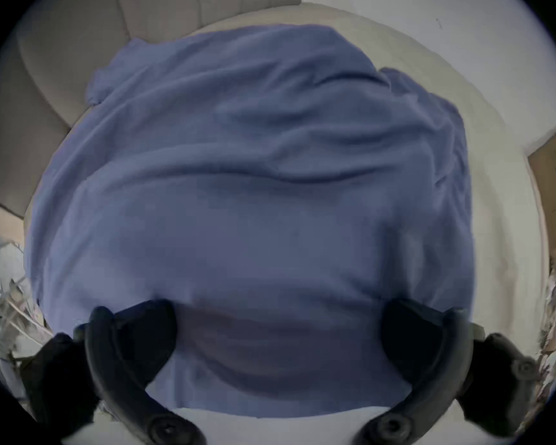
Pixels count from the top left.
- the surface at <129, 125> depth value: 103 mm
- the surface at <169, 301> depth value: 91 mm
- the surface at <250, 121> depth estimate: 107 mm
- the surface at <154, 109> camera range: 103 mm
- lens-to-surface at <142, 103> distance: 103 mm
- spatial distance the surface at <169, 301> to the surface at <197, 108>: 132 mm
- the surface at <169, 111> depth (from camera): 105 mm
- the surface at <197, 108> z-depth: 108 mm
